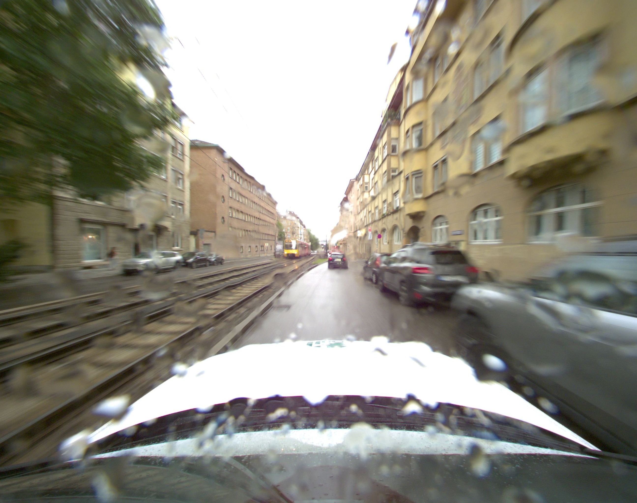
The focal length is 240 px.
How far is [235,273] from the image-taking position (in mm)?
17120

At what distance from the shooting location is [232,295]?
885 cm

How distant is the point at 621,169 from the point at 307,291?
29.2 feet

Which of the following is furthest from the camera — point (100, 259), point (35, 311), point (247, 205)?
point (247, 205)

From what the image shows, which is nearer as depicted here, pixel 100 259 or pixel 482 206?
pixel 482 206

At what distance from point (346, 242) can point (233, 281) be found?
221 ft

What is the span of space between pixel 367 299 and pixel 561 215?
644cm

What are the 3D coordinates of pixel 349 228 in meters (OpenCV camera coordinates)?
(6.56, -5.44, 59.57)

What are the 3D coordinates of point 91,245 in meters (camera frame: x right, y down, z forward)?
(-16.84, -0.30, 17.32)

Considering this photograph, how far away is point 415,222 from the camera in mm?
17947

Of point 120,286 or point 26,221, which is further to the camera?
point 26,221

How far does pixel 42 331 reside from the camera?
4.53m

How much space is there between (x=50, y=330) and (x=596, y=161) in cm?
1257

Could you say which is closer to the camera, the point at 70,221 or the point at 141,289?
the point at 141,289

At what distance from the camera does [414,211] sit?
53.9 ft

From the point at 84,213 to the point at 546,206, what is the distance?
969 inches

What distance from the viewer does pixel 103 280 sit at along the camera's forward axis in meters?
13.0

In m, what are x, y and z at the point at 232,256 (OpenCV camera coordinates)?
(-15.79, 1.12, 41.46)

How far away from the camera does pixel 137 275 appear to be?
15.2 m

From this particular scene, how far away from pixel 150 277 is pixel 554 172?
19.4m

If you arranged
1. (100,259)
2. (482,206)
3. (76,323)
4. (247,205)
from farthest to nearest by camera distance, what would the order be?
(247,205) → (100,259) → (482,206) → (76,323)

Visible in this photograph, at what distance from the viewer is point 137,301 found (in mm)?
7933

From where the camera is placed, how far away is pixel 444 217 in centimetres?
1374
